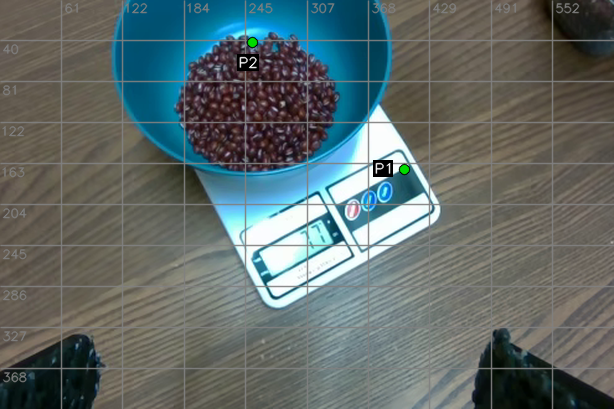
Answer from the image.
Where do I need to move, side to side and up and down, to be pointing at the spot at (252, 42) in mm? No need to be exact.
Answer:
33mm to the left, 56mm up
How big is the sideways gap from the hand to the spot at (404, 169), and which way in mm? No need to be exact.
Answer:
85mm to the right
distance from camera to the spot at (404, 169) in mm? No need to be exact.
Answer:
311mm
